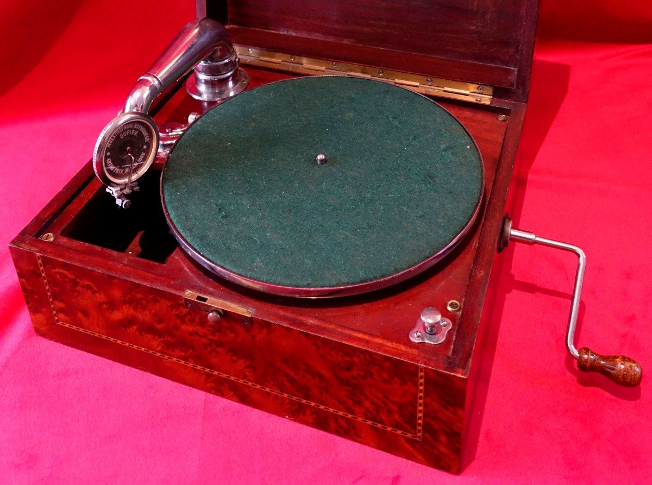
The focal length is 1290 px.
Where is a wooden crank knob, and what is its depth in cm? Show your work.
Pixel: (610, 367)
Edge pixels: (578, 357), (641, 377)
Apparent span = sqrt((641 - 578)^2 + (377 - 357)^2) = 66 px
Real span ≈ 4.9 cm
Depth = focal length * real span / apparent span = 1290 * 4.9 / 66 = 95.8 cm
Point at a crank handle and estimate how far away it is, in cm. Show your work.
Pixel: (584, 355)
Edge pixels: (508, 215), (624, 385)
Apparent span = sqrt((624 - 508)^2 + (385 - 215)^2) = 206 px
Real span ≈ 15.3 cm
Depth = focal length * real span / apparent span = 1290 * 15.3 / 206 = 95.8 cm
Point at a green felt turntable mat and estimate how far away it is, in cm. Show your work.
Pixel: (331, 201)
Edge pixels: (164, 191), (482, 172)
Apparent span = sqrt((482 - 164)^2 + (191 - 172)^2) = 319 px
Real span ≈ 24.2 cm
Depth = focal length * real span / apparent span = 1290 * 24.2 / 319 = 97.9 cm
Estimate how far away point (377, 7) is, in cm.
113.1
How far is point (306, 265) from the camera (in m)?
0.916
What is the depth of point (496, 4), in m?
1.087
